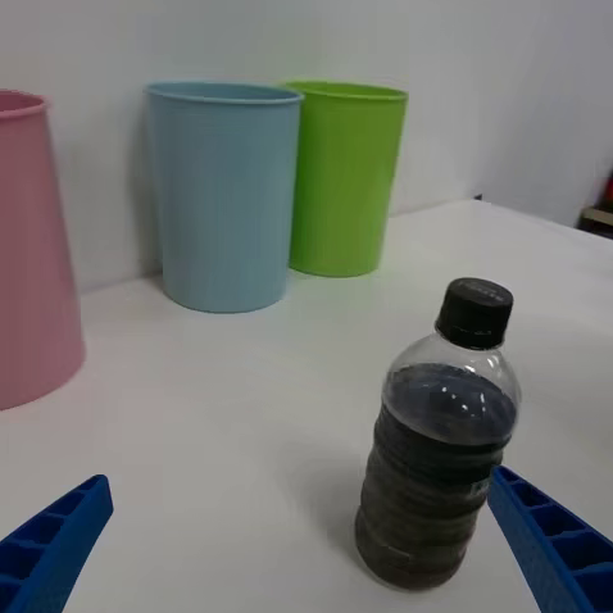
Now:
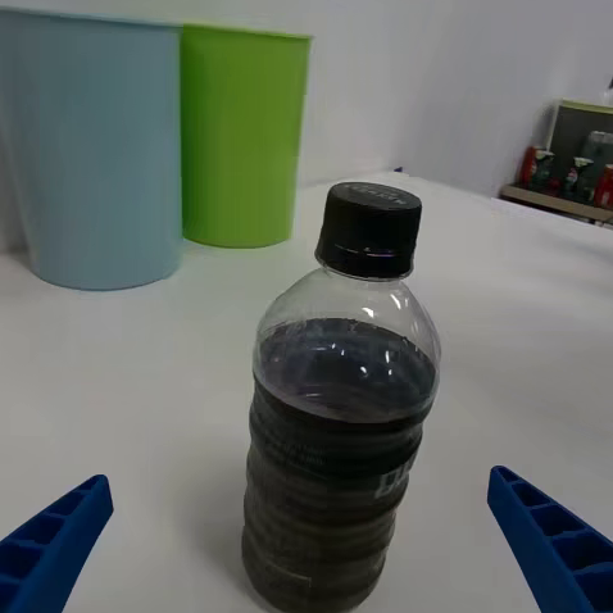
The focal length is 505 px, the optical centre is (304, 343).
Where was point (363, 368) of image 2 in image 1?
[464, 406]
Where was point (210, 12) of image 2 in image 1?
[319, 70]
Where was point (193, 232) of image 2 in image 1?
[297, 263]
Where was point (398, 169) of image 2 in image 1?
[478, 197]
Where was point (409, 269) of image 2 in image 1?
[501, 342]
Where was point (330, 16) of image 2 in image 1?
[422, 63]
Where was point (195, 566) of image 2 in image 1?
[318, 542]
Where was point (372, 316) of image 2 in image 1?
[473, 371]
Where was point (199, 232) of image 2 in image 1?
[303, 263]
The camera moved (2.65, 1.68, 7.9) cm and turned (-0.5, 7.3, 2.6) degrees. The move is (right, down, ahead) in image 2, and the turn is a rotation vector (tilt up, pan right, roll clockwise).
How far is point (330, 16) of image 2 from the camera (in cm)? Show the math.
In image 1: (422, 63)
Lens distortion: small
Corrected for the turn = (422, 63) rotated by (0.5, -7.3, -2.6) degrees = (344, 59)
Parallax in y = 59 - 16 = 43 px
Pixels from centre = 59 - 343 = -284 px
Depth = (focal length × move down - pixels from centre × move ahead) / parallax = (505 × 1.68 - (-284) × 7.9) / 43 = (848.4 - (-2243.6)) / 43 = 3092 / 43 = 71.9 cm
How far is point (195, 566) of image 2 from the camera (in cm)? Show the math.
In image 1: (318, 542)
Lens distortion: small
Corrected for the turn = (318, 542) rotated by (0.5, -7.3, -2.6) degrees = (263, 538)
Parallax in x = 263 - 195 = 68 px
Pixels from centre = 263 - 304 = -41 px
Depth = (focal length × move right - pixels from centre × move ahead) / parallax = (505 × 2.65 - (-41) × 7.9) / 68 = (1338.25 - (-323.9)) / 68 = 1662.15 / 68 = 24.4 cm
